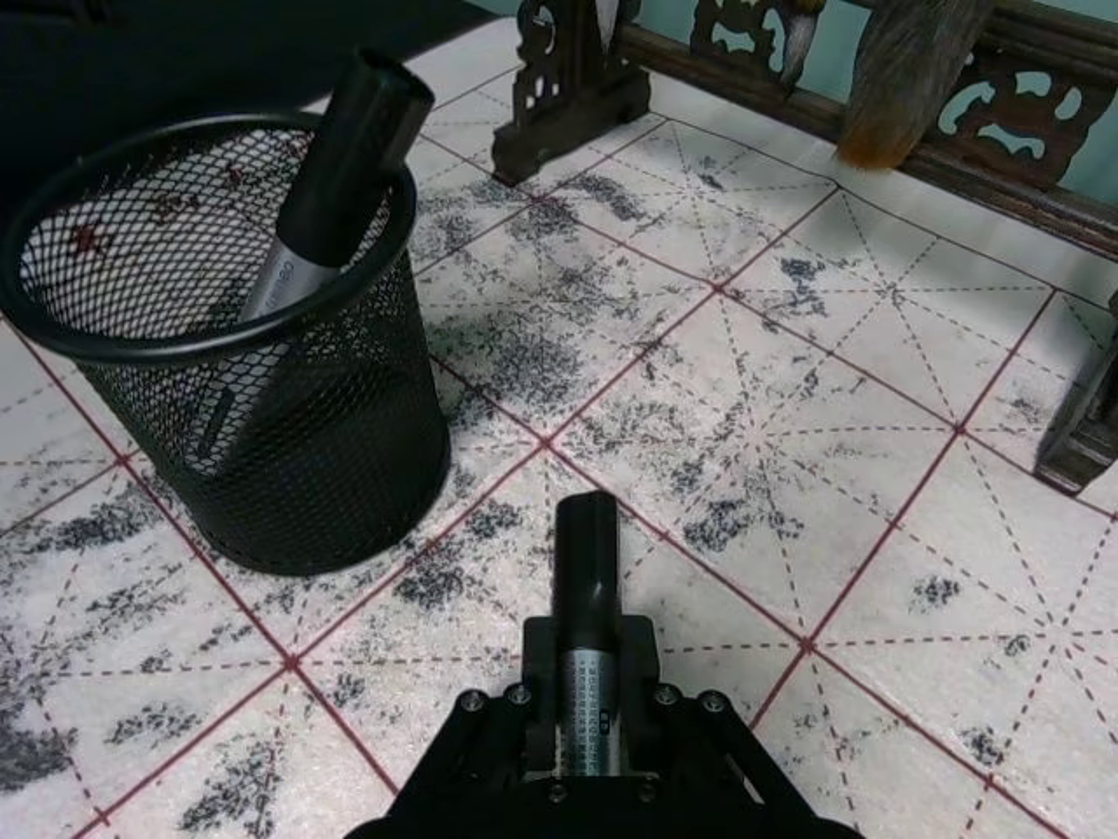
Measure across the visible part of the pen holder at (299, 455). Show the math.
Actual span ≈ 12.7 cm
Edge pixels: (117, 146), (434, 497)
Span in the image = √((434 - 117)² + (497 - 146)²) = 473 px
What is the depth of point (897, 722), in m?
0.176
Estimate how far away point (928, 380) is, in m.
0.246
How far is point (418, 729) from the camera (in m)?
0.176
